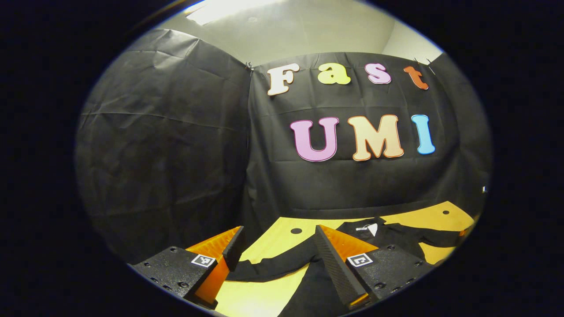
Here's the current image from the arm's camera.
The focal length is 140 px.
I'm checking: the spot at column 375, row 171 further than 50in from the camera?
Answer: nope
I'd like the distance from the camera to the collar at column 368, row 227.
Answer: Depth: 41.8cm.
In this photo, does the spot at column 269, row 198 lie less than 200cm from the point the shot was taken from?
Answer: yep
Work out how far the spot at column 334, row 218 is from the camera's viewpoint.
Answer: 75.7cm from the camera.
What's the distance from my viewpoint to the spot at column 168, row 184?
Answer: It's about 38.8cm away.
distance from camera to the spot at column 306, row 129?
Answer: I'd estimate 82.8cm.
